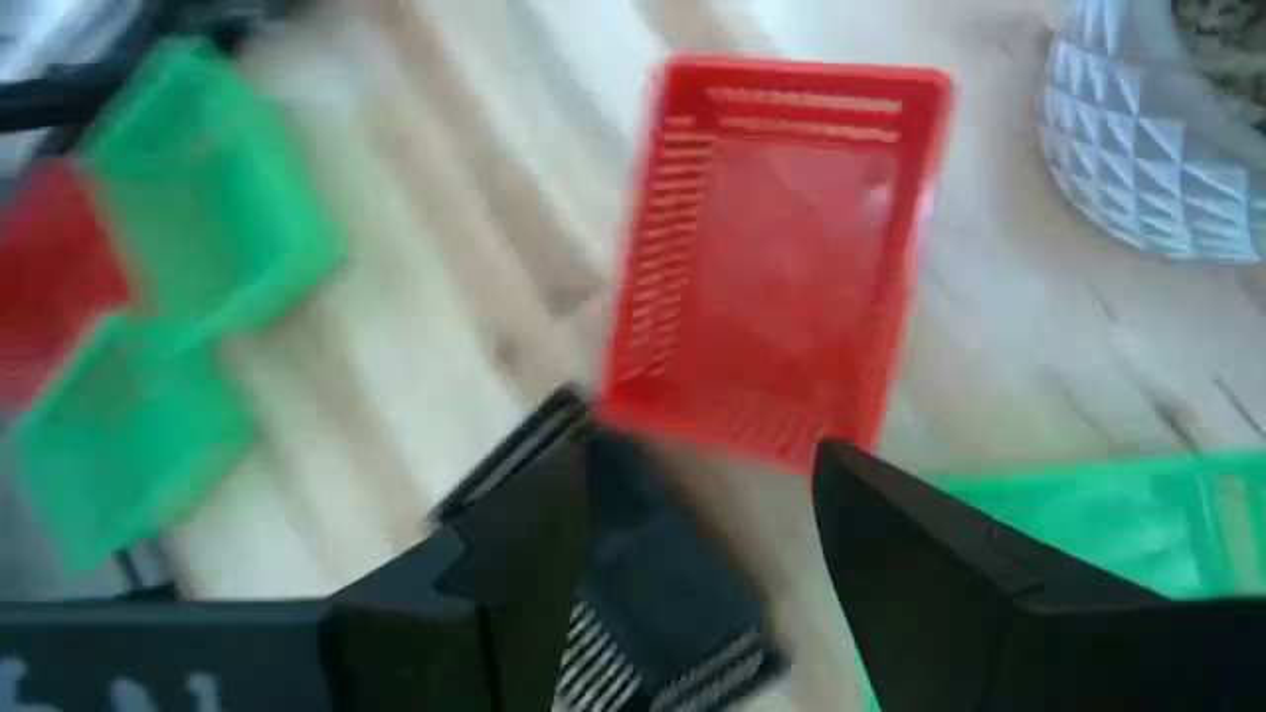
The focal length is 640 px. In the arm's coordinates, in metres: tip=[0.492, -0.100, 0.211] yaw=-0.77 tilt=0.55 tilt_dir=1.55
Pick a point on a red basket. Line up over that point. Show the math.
Red basket: pixel (770, 258)
Spot straight below the gripper: (834, 415)
Error right in the image ~ -0.029 m
Error up in the image ~ 0.075 m
Image right, in the arm's axes = (cos(yaw), sin(yaw)) = (cos(-0.77), sin(-0.77)) = (0.718, -0.696)
Image up, in the arm's axes = (-sin(yaw), cos(yaw)) = (0.696, 0.718)
Move = error right * image right + error up * image up = -0.029 * (0.718, -0.696) + 0.075 * (0.696, 0.718) = (0.031, 0.074) m
Goal = tip + move = (0.492, -0.100) + (0.031, 0.074) = (0.523, -0.026) m
Distance to move = sqrt(0.031**2 + 0.074**2) = 0.080 m
Lined up before the move (within 0.02 m)? 0.080 >= 0.02, so no
